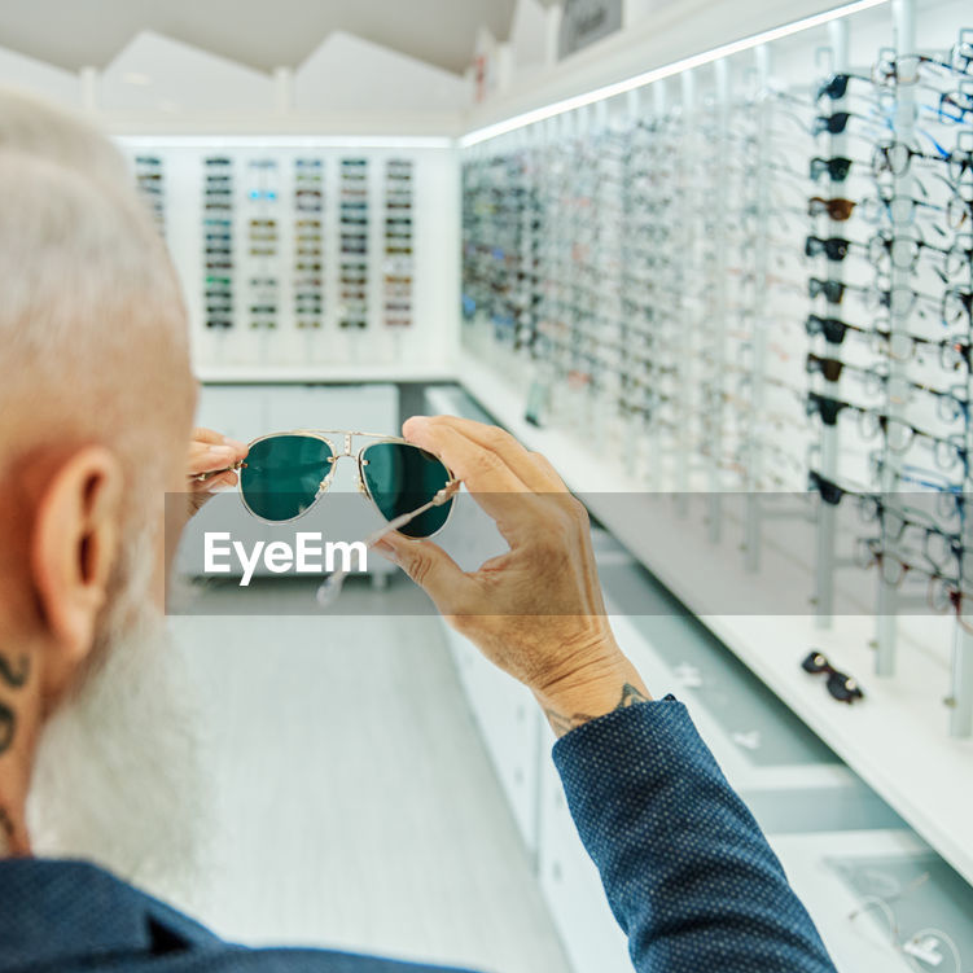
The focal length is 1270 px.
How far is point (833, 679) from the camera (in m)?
2.465
